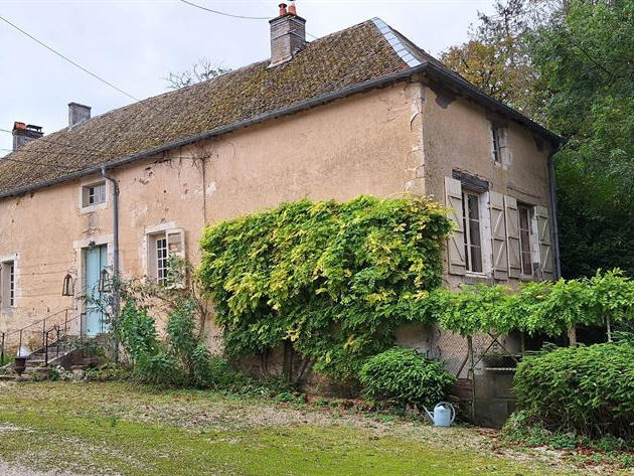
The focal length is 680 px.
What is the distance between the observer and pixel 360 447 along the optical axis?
7.16 m

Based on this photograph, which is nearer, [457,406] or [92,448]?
[92,448]

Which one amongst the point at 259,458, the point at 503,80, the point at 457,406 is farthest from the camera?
the point at 503,80

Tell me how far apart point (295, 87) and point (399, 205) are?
3.97m

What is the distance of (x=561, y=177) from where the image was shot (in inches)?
611

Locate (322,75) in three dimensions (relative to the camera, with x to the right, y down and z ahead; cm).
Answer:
(10, -306, 1280)

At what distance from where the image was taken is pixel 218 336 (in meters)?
12.9

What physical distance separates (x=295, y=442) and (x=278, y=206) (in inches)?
222

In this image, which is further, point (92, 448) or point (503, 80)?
point (503, 80)

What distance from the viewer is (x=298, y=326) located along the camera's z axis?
1120 centimetres

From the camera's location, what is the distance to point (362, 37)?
44.8 feet

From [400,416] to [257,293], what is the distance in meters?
3.53

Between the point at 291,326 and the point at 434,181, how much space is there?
3.33m

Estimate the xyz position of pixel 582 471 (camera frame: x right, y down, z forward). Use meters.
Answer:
(2.46, 2.16, 6.28)

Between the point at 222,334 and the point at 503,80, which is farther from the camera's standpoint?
the point at 503,80

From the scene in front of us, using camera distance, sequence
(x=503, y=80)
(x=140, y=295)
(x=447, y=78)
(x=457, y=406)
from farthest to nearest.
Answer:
(x=503, y=80) > (x=140, y=295) > (x=447, y=78) > (x=457, y=406)

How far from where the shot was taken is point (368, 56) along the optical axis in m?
12.4

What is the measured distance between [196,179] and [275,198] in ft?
7.19

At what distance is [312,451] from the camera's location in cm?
685

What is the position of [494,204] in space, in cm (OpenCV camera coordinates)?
(324, -61, 1236)

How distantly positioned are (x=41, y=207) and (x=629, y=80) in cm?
1351

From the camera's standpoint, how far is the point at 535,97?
1805 cm

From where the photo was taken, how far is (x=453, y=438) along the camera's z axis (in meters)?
7.89
